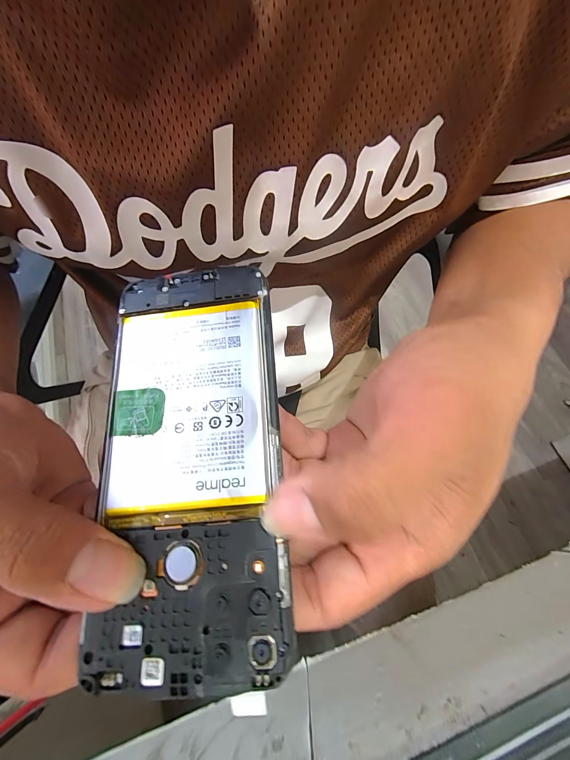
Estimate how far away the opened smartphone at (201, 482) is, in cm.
11.9
